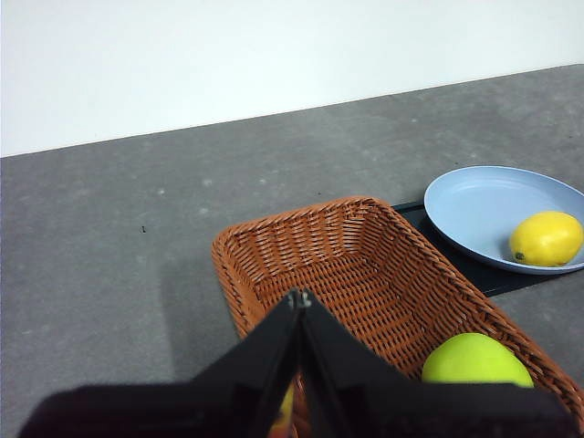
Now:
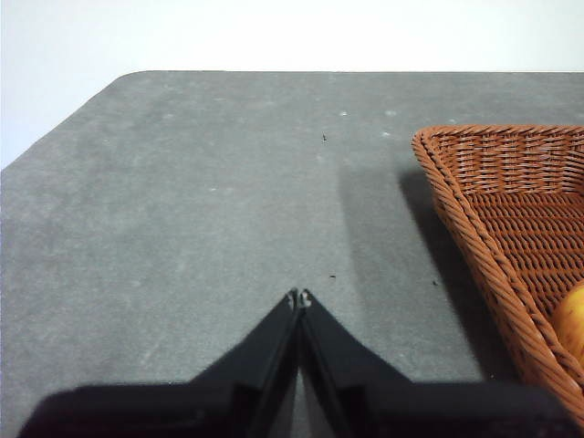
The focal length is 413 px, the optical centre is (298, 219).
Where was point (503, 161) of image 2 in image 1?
[295, 241]
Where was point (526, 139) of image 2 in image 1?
[308, 219]
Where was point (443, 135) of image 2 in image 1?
[240, 234]
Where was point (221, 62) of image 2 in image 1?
[21, 145]
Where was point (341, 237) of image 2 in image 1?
[165, 357]
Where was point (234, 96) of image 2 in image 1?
[41, 189]
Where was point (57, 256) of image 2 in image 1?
out of view
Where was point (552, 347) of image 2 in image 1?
out of view
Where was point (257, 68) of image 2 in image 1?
[65, 144]
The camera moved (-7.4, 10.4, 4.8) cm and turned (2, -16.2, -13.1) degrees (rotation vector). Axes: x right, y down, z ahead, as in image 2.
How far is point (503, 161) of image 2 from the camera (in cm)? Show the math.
In image 1: (295, 241)
Lens distortion: small
Corrected for the turn = (295, 241) rotated by (-2, 16.2, 13.1) degrees = (407, 269)
Disparity in y = 269 − 161 = 108 px
Pixels from centre = 269 − 219 = 50 px
Depth = (focal length × move down − pixels from centre × move ahead) ÷ disparity = (413 × 10.4 − 50 × 4.8) ÷ 108 = (4295.2 − 240) ÷ 108 = 4055.2 ÷ 108 = 37.5 cm
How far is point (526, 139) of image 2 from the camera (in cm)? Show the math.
In image 1: (308, 219)
Lens distortion: small
Corrected for the turn = (308, 219) rotated by (-2, 16.2, 13.1) degrees = (426, 250)
Disparity in y = 250 − 139 = 111 px
Pixels from centre = 250 − 219 = 31 px
Depth = (focal length × move down − pixels from centre × move ahead) ÷ disparity = (413 × 10.4 − 31 × 4.8) ÷ 111 = (4295.2 − 148.8) ÷ 111 = 4146.4 ÷ 111 = 37.4 cm
